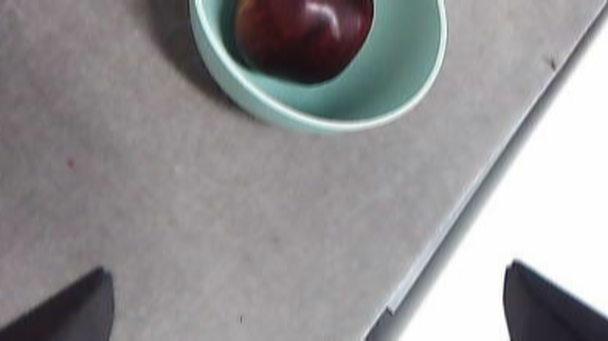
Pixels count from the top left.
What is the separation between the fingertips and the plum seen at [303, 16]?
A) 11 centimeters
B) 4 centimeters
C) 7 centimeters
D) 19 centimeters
D)
